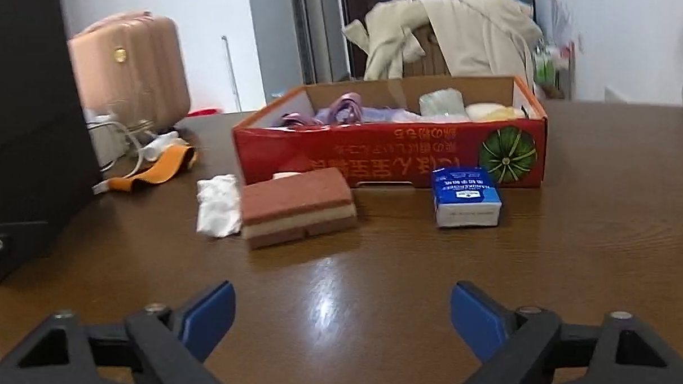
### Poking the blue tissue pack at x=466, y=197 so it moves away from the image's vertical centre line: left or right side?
left

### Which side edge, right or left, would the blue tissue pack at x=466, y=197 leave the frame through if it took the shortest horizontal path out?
right

